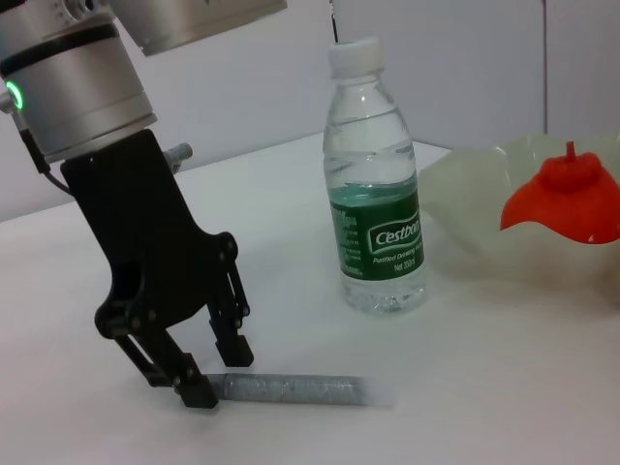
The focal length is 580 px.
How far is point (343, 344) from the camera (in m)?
0.388
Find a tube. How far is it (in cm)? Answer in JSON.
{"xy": [291, 389], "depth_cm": 34.9}
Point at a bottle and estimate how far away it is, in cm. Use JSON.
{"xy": [375, 194], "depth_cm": 37.1}
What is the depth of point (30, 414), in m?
0.374
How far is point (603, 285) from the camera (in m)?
0.402
